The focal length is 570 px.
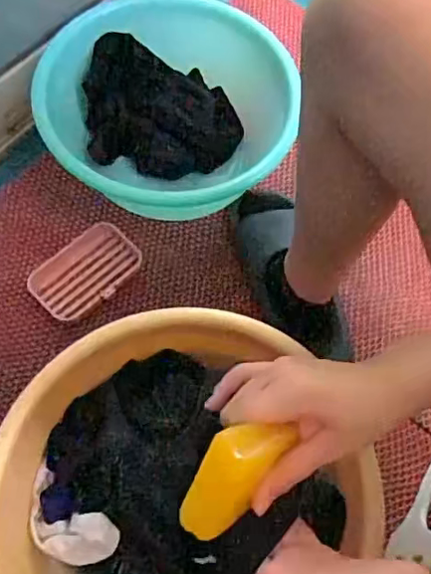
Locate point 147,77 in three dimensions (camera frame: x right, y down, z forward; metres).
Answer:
(-0.094, -0.295, 0.798)

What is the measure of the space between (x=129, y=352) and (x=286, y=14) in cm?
68.0

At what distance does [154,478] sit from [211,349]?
0.467 feet

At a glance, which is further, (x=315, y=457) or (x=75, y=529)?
(x=75, y=529)

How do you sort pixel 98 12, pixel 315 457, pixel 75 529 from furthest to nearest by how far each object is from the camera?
pixel 98 12 > pixel 75 529 > pixel 315 457

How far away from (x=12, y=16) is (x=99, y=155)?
0.203 meters

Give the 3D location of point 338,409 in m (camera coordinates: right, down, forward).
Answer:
(0.074, 0.073, 0.339)

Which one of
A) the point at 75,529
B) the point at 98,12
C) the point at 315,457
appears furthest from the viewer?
the point at 98,12

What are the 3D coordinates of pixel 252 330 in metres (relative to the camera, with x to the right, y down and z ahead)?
(0.039, 0.046, 0.596)

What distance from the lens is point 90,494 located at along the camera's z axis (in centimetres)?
58.6

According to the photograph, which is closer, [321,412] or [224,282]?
[321,412]

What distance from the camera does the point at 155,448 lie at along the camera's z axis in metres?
0.610

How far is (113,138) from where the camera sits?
81.3 centimetres

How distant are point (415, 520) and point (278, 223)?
37.6cm

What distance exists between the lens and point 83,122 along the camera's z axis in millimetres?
782

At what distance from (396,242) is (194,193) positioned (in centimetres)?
25.6

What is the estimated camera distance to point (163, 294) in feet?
2.443

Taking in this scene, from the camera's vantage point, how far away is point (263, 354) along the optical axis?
1.970ft

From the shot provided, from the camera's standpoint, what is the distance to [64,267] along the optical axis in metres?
0.745

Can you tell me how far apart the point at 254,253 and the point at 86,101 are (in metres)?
0.311

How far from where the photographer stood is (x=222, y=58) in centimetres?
79.4

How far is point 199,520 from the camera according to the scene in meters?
0.324
